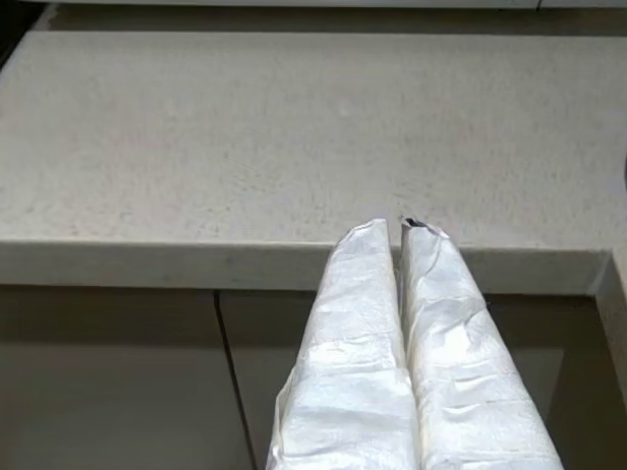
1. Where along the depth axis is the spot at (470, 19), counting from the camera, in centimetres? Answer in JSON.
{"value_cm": 48.4}
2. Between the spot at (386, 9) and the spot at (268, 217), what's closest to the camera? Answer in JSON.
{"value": "spot at (268, 217)"}
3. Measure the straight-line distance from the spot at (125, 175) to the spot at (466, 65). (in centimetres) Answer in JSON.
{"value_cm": 23.3}
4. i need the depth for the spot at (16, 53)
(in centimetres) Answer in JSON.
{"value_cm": 49.4}
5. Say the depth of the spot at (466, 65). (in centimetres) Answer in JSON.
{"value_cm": 44.6}
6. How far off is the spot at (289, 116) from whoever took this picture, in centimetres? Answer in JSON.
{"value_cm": 41.8}
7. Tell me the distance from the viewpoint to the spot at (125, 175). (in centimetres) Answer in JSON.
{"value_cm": 39.4}
